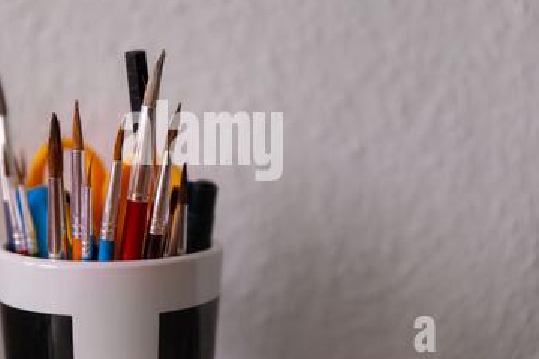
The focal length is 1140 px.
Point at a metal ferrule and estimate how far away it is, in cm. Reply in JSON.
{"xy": [142, 159], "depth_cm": 40.8}
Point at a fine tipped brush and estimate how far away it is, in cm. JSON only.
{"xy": [141, 171], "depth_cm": 40.7}
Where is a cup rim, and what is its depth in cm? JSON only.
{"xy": [113, 264], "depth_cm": 39.9}
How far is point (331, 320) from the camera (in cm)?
48.8
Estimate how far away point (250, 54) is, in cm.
47.7
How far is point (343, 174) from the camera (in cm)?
48.4
